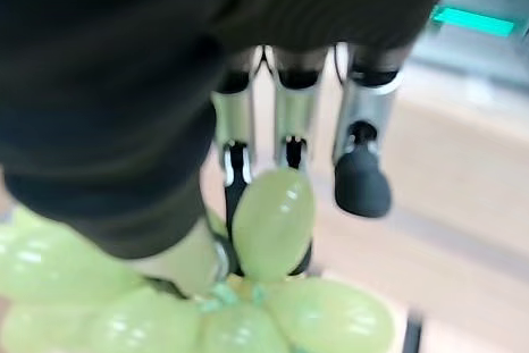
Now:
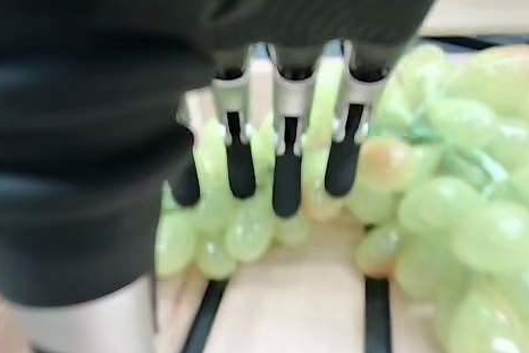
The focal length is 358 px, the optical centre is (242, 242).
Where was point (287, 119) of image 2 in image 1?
moved
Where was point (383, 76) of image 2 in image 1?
on the gripper
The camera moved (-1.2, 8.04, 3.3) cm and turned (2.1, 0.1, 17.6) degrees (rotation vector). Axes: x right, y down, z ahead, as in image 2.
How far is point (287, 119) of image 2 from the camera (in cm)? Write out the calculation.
In image 1: it moved, so can't triangulate
Depth by eye ~ 13.6 cm
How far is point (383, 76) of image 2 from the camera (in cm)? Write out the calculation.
In image 1: it moves with the camera, so can't triangulate
Depth by eye ~ 11.1 cm
